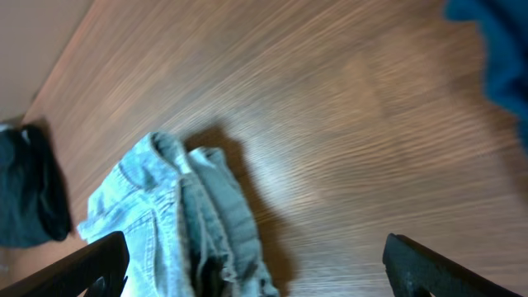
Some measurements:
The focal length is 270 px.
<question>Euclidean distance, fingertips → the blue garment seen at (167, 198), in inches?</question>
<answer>~7.5 inches.</answer>
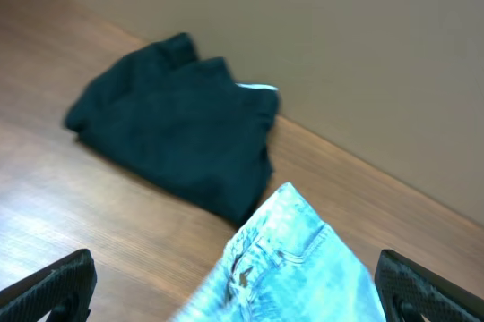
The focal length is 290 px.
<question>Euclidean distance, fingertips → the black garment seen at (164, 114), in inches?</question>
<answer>~14.2 inches.</answer>
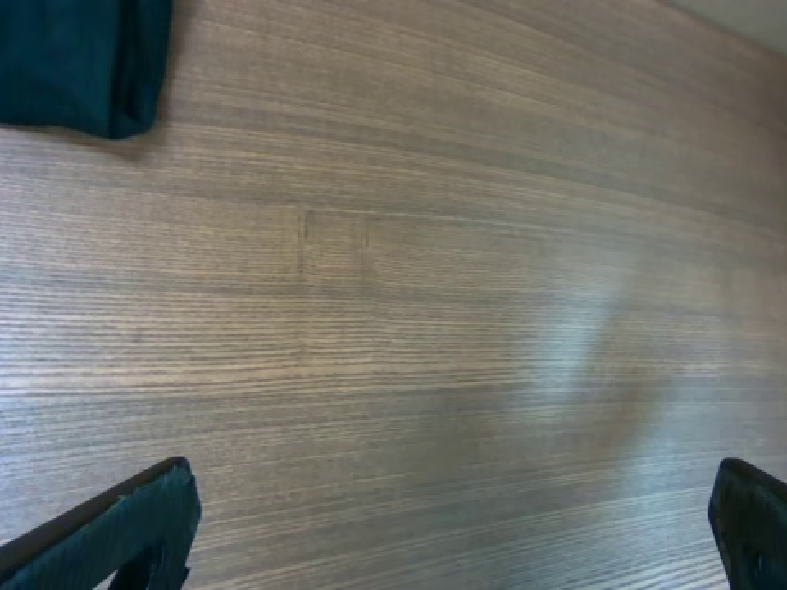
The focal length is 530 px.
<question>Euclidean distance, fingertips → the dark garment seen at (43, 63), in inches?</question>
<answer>~9.8 inches.</answer>
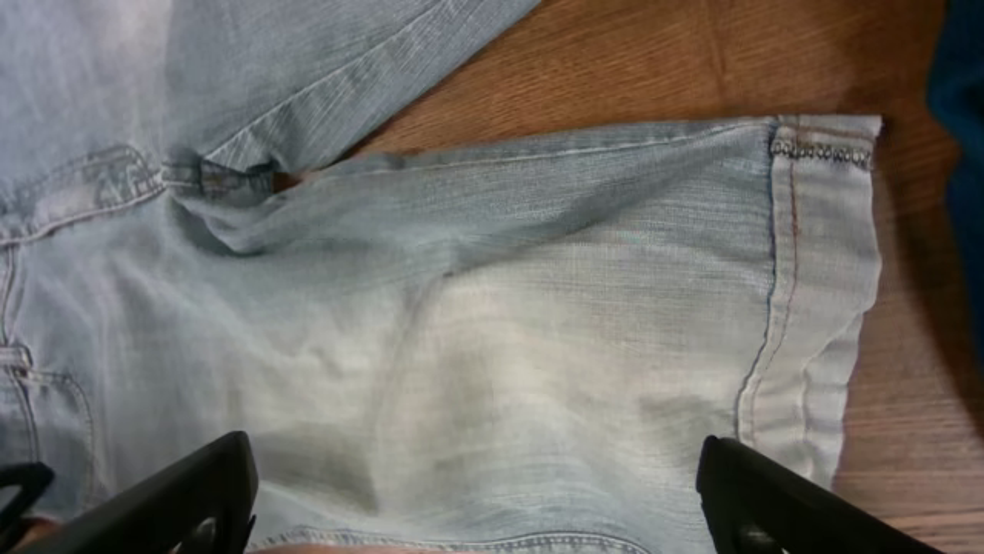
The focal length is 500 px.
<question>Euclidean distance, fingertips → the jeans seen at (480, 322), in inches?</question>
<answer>~5.6 inches.</answer>
